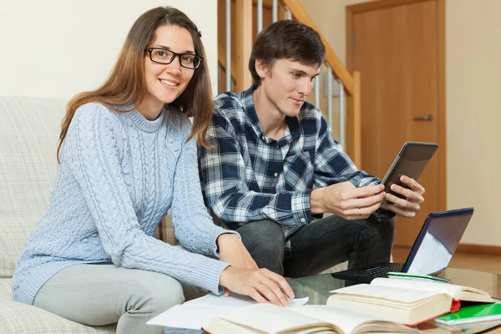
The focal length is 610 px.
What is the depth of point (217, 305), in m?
1.054
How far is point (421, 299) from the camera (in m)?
1.087
